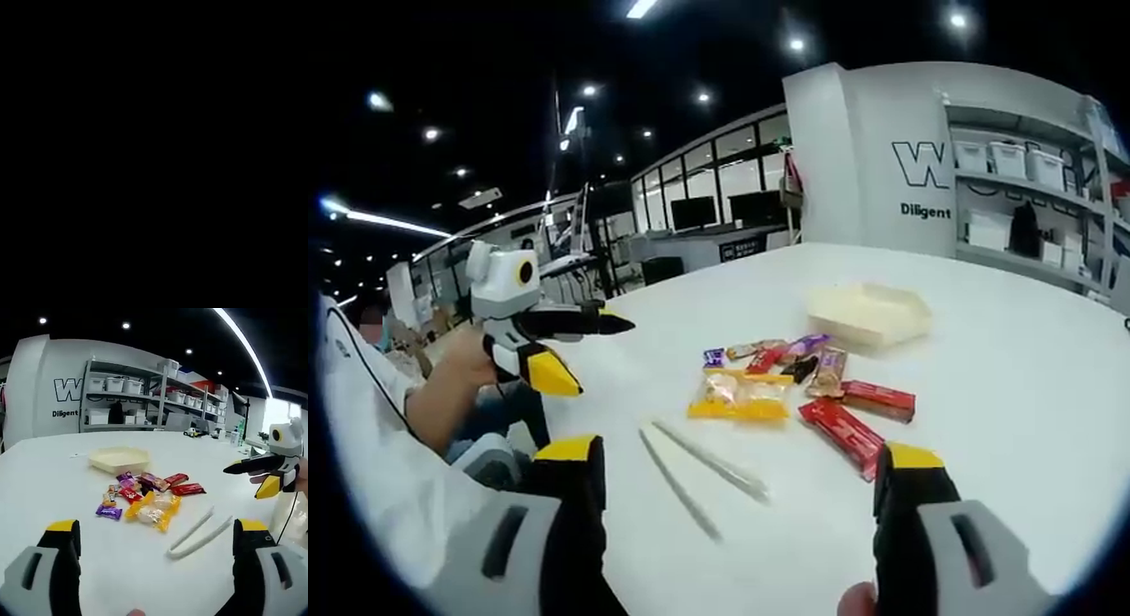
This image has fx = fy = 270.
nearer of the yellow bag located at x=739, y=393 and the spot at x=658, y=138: the yellow bag located at x=739, y=393
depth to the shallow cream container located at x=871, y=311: 41.2 centimetres
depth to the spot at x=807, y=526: 13.3 centimetres
